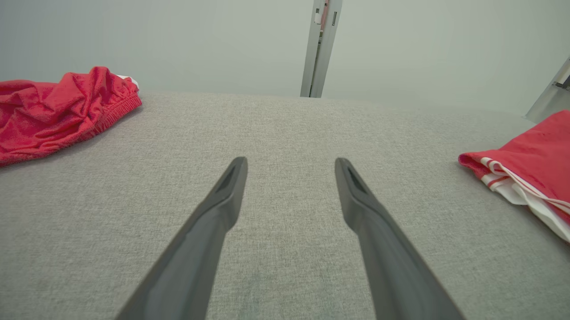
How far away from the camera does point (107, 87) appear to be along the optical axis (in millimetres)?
277

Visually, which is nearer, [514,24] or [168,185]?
[168,185]

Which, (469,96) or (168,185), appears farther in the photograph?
(469,96)

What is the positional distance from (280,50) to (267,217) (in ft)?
1.933

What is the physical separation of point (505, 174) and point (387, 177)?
133 millimetres

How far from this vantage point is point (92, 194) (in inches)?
7.53

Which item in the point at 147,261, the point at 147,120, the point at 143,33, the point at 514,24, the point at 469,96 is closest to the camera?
the point at 147,261

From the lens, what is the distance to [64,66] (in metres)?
0.606

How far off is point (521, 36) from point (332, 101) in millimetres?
834

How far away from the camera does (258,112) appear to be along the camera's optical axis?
1.122 ft

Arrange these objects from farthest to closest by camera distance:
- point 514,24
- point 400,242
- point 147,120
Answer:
point 514,24 > point 147,120 > point 400,242

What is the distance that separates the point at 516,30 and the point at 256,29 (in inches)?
34.13

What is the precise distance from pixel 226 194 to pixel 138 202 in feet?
0.513

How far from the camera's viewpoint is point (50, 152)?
0.217m

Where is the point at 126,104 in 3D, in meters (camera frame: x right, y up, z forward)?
(-0.216, 0.065, 0.288)

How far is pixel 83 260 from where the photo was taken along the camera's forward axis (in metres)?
0.149

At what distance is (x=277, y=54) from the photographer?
0.659 metres

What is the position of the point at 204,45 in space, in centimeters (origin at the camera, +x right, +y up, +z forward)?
(-23.4, 31.1, 62.1)

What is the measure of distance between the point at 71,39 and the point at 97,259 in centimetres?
73.6

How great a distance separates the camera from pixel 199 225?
0.226 ft

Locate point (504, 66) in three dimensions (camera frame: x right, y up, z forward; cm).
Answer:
(80.9, 31.8, 76.1)

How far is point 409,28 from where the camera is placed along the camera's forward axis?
0.651 metres

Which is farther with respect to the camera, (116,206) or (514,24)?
(514,24)
